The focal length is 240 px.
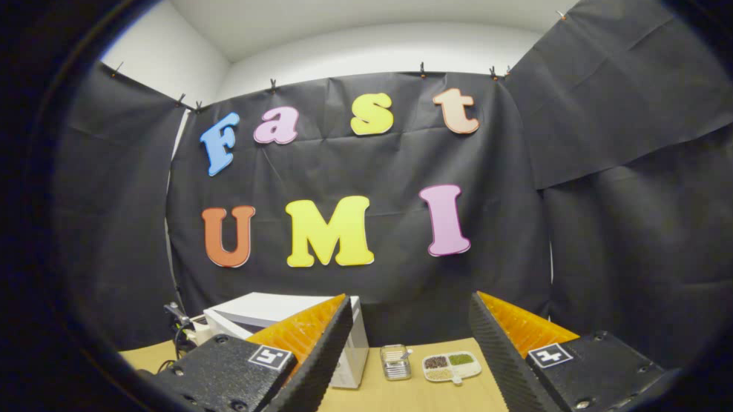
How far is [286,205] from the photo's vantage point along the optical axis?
955 mm

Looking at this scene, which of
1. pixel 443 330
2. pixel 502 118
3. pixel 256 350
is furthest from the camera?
pixel 502 118

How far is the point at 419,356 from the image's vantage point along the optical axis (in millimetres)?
628

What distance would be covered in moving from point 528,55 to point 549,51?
165 millimetres

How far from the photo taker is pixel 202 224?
92.3 cm

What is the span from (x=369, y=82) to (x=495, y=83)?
0.686 metres

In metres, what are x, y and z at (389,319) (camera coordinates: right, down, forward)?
(0.075, 0.500, 0.823)

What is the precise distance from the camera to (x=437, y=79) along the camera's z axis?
1.033 metres

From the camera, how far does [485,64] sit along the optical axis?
112.7 cm

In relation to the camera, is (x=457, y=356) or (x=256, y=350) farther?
(x=457, y=356)

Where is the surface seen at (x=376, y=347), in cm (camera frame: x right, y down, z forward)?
(1.6, 64.5, 80.1)

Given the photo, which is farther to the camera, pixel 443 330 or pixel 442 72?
pixel 442 72

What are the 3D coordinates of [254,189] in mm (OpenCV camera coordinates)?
(-505, -81, 975)

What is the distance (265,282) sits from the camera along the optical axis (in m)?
0.896

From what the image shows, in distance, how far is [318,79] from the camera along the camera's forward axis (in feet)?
3.600

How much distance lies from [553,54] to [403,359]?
4.563 ft

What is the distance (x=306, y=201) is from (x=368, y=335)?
25.91 inches

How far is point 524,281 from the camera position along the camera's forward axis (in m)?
0.779

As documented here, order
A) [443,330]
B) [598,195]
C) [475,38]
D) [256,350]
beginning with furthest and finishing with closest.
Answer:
[475,38] → [443,330] → [598,195] → [256,350]

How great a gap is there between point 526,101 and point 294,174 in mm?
1139

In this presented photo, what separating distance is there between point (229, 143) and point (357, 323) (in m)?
1.069

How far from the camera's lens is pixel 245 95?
1070mm
